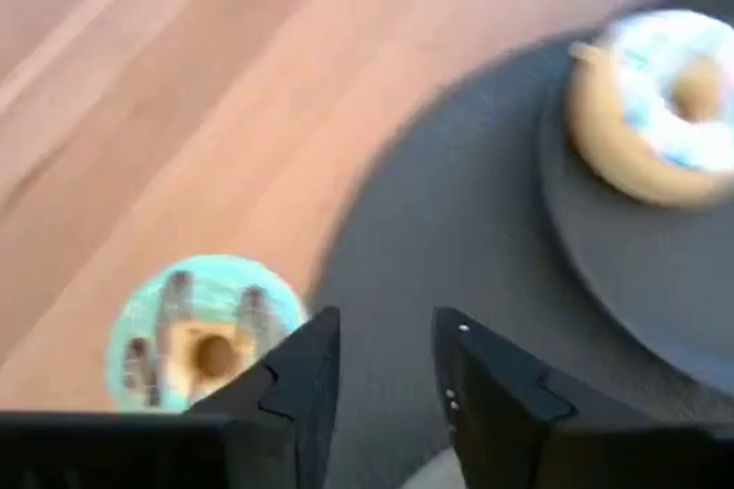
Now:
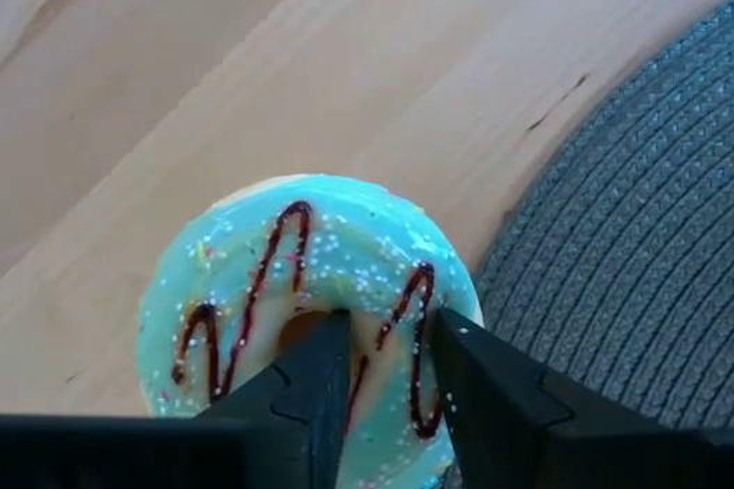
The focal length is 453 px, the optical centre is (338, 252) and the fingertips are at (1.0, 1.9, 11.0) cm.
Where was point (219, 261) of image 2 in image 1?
[138, 312]
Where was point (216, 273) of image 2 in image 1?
[138, 320]
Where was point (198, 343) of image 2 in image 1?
[138, 361]
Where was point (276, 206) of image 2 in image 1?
[165, 277]
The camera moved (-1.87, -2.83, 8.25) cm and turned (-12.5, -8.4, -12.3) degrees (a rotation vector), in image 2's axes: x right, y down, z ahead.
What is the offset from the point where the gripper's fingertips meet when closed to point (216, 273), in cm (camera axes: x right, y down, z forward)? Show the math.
In image 1: (138, 320)
Lens distortion: small
Without the rotation = (138, 320) rotated by (12.5, 8.4, 12.3) degrees = (214, 185)
Parallax in y = 185 - 273 = -88 px
Pixels from centre = 185 - 252 = -67 px
Depth = (focal length · move down - pixels from centre · move ahead) / parallax = (453 · (-2.83) - (-67) · 8.25) / (-88) = (-1281.99 - (-552.75)) / (-88) = -729.24 / (-88) = 8.3 cm
Right of the camera = (x - centre x) · depth / focal length = (216 - 338) · 8.3 / 453 = -2.2 cm
Down from the camera = (y - centre y) · depth / focal length = (273 - 252) · 8.3 / 453 = 0.4 cm
From the fingertips = (right, down, depth) - fingertips = (-2.2, 0.4, 8.3) - (1.0, 1.9, 11.0) = (-3.2, -1.5, -2.7) cm
Between the fingers? no
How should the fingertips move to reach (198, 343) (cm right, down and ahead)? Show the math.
In image 1: (138, 361)
Lens distortion: small
Without the rotation = (138, 361) rotated by (12.5, 8.4, 12.3) degrees = (209, 223)
Parallax in y = 223 - 343 = -120 px
Pixels from centre = 223 - 252 = -29 px
Depth = (focal length · move down - pixels from centre · move ahead) / parallax = (453 · (-2.83) - (-29) · 8.25) / (-120) = (-1281.99 - (-239.25)) / (-120) = -1042.74 / (-120) = 8.7 cm
Right of the camera = (x - centre x) · depth / focal length = (198 - 338) · 8.7 / 453 = -2.7 cm
Down from the camera = (y - centre y) · depth / focal length = (343 - 252) · 8.7 / 453 = 1.7 cm
From the fingertips = (right, down, depth) - fingertips = (-2.7, 1.7, 8.7) - (1.0, 1.9, 11.0) = (-3.7, -0.2, -2.3) cm
Between the fingers? maybe
